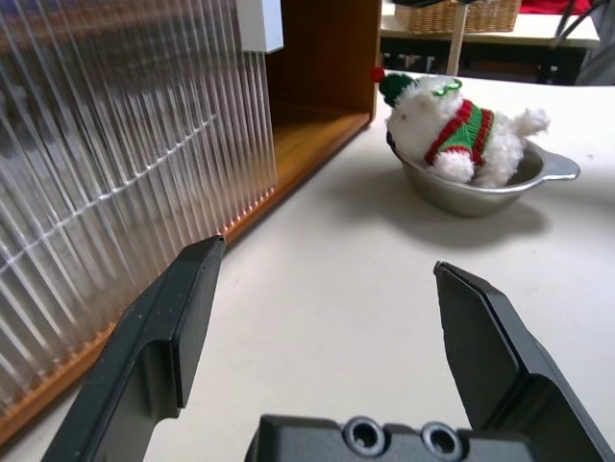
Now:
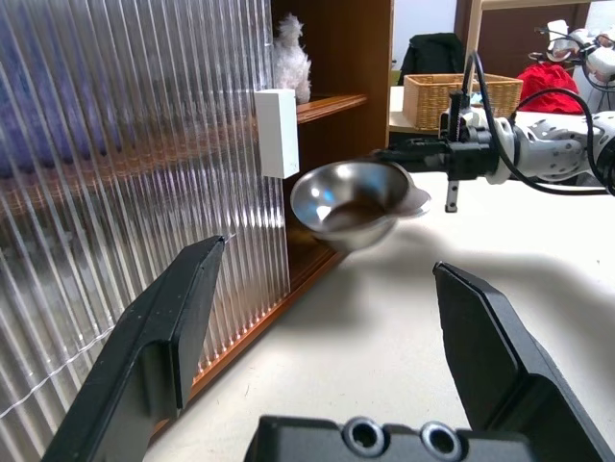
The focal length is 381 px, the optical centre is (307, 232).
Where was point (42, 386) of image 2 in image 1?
[22, 266]
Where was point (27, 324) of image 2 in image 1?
out of view
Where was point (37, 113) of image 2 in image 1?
out of view
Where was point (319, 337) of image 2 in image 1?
[309, 229]
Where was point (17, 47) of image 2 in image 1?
out of view
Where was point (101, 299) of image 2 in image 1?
[74, 179]
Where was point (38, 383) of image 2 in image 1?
[18, 263]
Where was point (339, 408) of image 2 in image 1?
[331, 291]
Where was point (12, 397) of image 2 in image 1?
out of view
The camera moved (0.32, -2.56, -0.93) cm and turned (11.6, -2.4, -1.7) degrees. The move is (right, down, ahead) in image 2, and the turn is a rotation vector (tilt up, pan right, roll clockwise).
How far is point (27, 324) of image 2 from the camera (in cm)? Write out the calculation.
Match in image 1: out of view, so can't triangulate
Depth ≈ 15.5 cm
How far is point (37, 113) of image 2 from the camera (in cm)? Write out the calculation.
Match in image 1: out of view, so can't triangulate
Depth ≈ 14.4 cm
